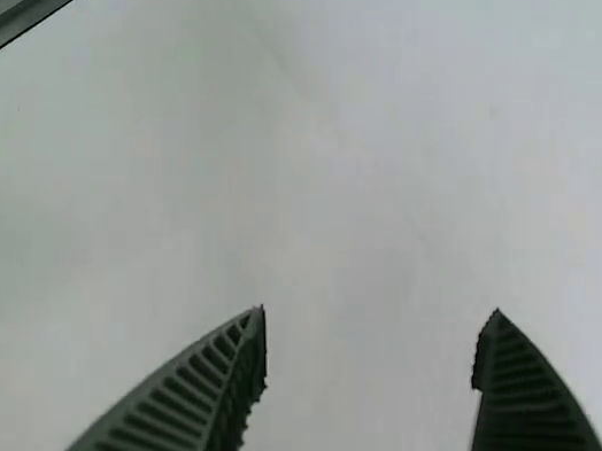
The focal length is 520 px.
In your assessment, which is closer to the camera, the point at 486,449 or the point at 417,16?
the point at 486,449

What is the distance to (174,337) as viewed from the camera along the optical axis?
284 mm

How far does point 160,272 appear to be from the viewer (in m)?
0.28

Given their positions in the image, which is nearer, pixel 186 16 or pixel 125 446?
pixel 125 446

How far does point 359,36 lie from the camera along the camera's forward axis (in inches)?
11.28

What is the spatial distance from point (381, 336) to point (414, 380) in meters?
0.03

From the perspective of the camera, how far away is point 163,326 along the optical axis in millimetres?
284

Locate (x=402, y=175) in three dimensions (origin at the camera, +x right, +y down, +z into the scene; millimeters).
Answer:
(56, -28, 288)

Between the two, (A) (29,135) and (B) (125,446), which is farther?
(A) (29,135)

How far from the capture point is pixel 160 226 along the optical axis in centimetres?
28.3

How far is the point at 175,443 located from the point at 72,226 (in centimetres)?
22.7

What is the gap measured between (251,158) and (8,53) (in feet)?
0.47

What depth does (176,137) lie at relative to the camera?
0.932ft

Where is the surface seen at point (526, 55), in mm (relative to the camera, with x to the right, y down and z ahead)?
(125, -94, 292)

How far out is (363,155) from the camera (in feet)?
0.94

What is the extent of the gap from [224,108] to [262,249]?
0.08 metres

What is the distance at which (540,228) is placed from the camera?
294 millimetres

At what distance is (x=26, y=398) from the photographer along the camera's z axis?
28.5 centimetres

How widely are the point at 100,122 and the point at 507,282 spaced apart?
0.24m

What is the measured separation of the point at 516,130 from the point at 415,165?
0.195ft

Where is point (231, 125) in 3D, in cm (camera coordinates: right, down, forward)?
(-3.8, -5.5, 28.4)
